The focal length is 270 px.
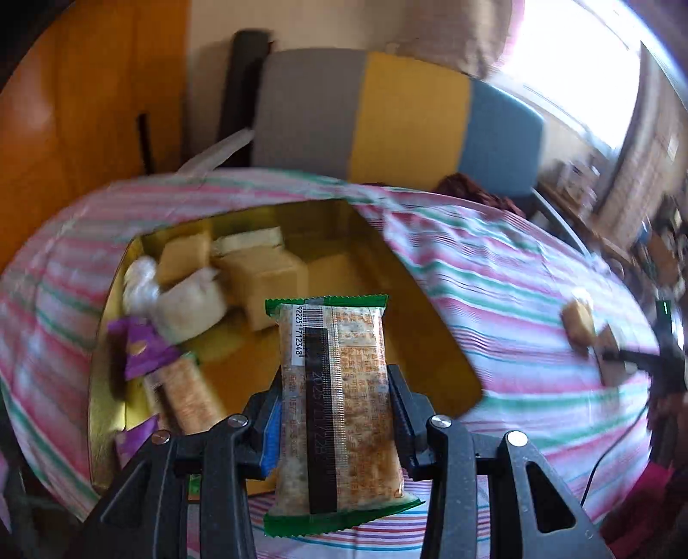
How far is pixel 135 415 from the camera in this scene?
161mm

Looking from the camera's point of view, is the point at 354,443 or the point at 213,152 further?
the point at 213,152

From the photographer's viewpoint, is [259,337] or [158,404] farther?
[259,337]

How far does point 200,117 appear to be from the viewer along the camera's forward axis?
96.5cm

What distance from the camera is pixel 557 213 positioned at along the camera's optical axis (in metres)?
0.72

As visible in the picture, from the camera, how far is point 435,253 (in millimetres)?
341

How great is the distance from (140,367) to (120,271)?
0.11 metres

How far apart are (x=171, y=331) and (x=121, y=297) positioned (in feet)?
0.27

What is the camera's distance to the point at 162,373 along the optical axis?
17.4 cm

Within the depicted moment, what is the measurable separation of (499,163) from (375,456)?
1.08 metres

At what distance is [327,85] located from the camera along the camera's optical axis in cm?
69.4

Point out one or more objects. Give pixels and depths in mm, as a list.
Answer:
- gold tin box (430, 340): 212 mm
- green-edged cracker packet (340, 409): 92 mm

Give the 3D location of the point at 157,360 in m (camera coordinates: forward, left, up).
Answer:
(0.177, 0.149, -0.049)

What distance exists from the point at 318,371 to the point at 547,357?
0.32 m

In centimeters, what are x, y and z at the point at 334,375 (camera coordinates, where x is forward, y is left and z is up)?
(9.9, 0.2, -2.9)

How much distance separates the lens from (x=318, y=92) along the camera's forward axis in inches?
28.00

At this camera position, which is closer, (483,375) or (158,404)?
(158,404)

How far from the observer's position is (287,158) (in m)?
0.87
